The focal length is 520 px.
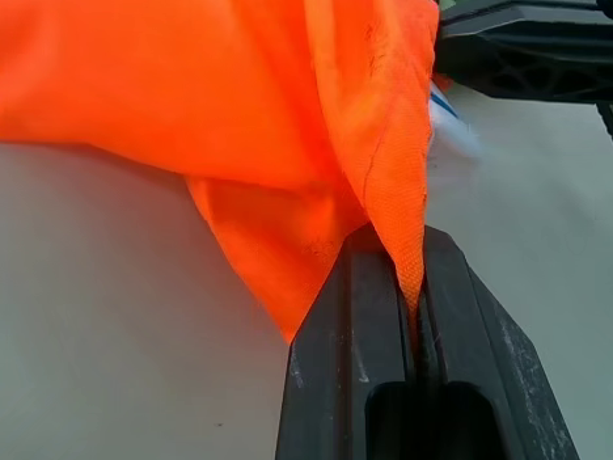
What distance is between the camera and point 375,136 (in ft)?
0.280

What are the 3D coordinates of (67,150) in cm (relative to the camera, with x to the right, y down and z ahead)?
(-5.9, -2.0, 13.1)

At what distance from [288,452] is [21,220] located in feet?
0.311

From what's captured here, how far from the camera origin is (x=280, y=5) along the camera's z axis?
113mm

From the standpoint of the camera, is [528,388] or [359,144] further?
[359,144]

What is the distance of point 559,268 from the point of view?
0.531ft

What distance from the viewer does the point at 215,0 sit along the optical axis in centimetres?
11.4

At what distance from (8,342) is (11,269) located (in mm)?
17

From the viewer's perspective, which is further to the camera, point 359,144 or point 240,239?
point 240,239

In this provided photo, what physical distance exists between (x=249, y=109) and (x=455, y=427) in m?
0.078

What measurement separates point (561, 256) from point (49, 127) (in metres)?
0.155

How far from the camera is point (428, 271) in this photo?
71 mm

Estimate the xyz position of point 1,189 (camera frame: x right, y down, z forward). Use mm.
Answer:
(-71, -10, 125)

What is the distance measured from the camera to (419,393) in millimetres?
64

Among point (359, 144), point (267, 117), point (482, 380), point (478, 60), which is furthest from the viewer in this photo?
point (478, 60)

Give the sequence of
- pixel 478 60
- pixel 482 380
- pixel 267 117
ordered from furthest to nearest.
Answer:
pixel 478 60 > pixel 267 117 > pixel 482 380

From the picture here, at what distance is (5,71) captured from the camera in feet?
0.416

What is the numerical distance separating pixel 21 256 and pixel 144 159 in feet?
0.115

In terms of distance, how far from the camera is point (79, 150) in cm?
13.2

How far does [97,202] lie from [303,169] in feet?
0.172

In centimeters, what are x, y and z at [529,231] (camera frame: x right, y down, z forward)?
(7.4, 0.0, 16.6)

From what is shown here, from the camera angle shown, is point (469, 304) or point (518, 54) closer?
point (469, 304)

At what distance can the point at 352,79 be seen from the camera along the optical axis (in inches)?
3.86
